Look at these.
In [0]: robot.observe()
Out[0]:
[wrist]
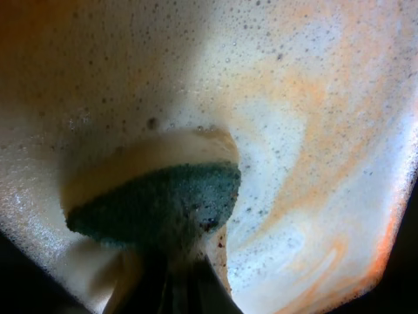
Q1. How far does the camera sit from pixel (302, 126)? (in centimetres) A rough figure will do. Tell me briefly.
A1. The camera's distance to pixel (302, 126) comes out to 11 centimeters.

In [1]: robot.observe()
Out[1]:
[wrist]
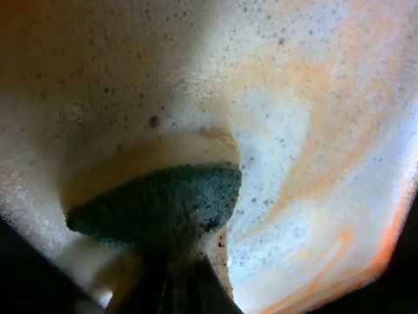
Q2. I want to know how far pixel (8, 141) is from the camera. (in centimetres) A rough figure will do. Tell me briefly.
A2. The camera's distance to pixel (8, 141) comes out to 7 centimeters.

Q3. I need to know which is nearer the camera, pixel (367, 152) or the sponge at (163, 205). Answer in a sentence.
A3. Pixel (367, 152) and the sponge at (163, 205) differ in depth, and the closer of them is the sponge at (163, 205).

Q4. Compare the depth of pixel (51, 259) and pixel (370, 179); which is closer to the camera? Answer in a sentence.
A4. For pixel (51, 259) versus pixel (370, 179), closer to the camera is pixel (51, 259).

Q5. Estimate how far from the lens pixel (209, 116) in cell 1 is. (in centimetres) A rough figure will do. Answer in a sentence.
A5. Seen from the camera, pixel (209, 116) in cell 1 lies at a depth of 9 centimeters.

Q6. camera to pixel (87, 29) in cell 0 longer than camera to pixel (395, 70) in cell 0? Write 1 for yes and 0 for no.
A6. 0

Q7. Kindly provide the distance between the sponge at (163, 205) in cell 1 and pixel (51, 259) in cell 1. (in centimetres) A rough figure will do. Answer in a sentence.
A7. Measured point to point, the sponge at (163, 205) in cell 1 and pixel (51, 259) in cell 1 are 5 centimeters apart.

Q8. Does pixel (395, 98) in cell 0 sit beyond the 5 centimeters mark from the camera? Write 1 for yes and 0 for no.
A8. 1

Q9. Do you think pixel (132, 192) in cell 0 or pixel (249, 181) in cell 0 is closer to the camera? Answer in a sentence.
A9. Measured from the camera, the closer of pixel (132, 192) in cell 0 and pixel (249, 181) in cell 0 is pixel (132, 192) in cell 0.

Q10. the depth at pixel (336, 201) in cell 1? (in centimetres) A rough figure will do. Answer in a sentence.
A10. The estimated depth of pixel (336, 201) in cell 1 from the camera is 15 centimeters.

